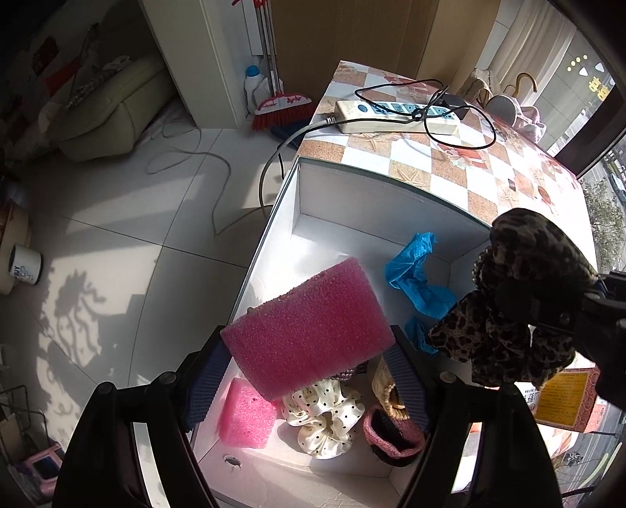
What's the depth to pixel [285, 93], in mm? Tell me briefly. Its depth is about 844 millimetres.
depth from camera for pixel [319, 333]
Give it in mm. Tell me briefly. 93 millimetres, roughly.
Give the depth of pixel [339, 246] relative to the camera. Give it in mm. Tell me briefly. Around 265 millimetres.
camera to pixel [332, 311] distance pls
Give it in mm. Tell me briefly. 93 millimetres, roughly.
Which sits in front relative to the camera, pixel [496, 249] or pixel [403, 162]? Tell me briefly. Going with pixel [496, 249].
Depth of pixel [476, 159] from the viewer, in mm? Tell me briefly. I'd say 313 millimetres.
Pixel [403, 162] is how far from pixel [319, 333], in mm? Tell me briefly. Somewhere around 304 millimetres.
